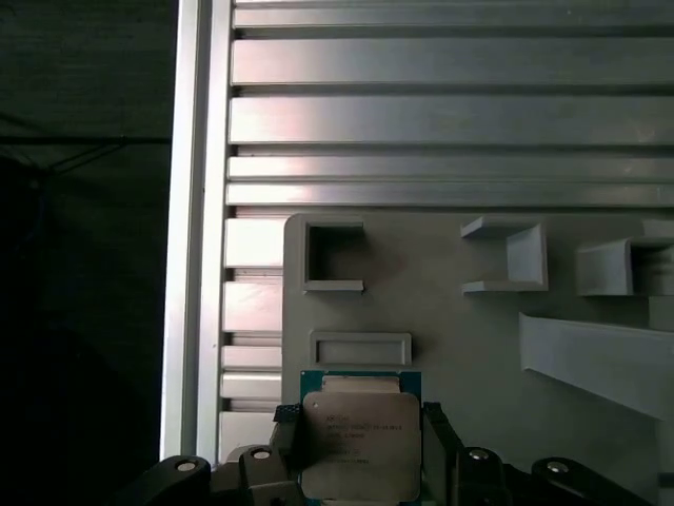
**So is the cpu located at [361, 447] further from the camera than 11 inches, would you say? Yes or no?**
no

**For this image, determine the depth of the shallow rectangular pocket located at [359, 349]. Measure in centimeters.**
23.7 centimeters

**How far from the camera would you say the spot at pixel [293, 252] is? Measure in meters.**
0.258 meters

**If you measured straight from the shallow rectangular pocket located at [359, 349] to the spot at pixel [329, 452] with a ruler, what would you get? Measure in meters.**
0.093 meters

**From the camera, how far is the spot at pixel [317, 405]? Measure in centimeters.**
15.0 centimeters

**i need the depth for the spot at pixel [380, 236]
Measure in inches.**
10.0 inches

